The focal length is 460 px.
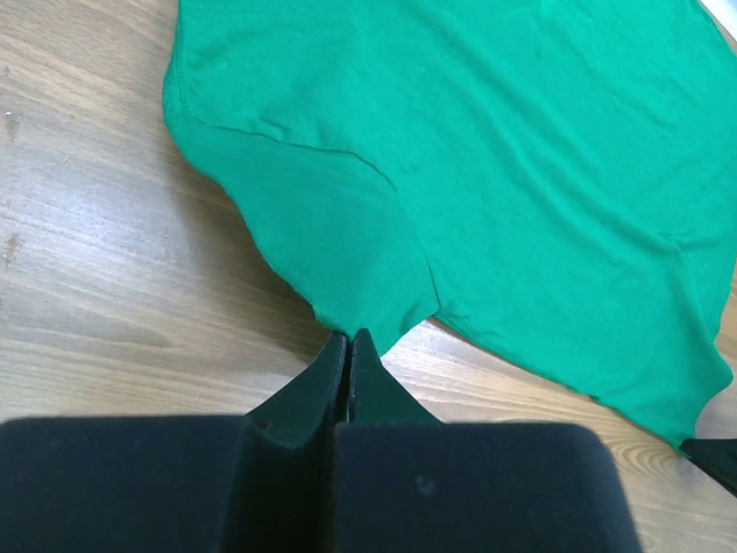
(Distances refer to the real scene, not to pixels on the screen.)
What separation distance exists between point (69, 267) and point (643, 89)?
0.522 metres

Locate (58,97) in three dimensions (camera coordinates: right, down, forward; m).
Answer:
(-0.154, -0.089, 0.227)

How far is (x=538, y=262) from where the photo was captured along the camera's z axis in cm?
37.5

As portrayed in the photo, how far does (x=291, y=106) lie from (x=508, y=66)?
0.202 metres

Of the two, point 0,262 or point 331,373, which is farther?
point 0,262

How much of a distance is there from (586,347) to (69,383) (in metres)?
0.382

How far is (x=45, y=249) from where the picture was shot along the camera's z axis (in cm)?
22.1

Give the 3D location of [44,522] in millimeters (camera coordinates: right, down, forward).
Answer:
(-21, 16, 30)

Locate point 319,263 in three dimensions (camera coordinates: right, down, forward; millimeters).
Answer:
(-26, -7, 242)

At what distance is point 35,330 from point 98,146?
0.096 m

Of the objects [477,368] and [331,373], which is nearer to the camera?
[331,373]

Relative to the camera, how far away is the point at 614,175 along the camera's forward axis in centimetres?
42.8

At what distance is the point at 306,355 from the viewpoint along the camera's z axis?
27.9 centimetres

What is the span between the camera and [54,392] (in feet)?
0.717

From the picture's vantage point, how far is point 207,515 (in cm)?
3.1

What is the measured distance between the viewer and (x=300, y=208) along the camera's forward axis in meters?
0.249

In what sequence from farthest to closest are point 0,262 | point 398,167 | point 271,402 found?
1. point 398,167
2. point 0,262
3. point 271,402

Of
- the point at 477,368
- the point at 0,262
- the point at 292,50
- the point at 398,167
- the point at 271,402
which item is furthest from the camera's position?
the point at 477,368

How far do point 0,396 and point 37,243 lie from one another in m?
0.073

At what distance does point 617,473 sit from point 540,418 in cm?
37.2

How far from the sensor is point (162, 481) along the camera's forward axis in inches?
1.23

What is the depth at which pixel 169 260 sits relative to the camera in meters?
0.246

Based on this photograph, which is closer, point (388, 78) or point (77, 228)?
point (77, 228)
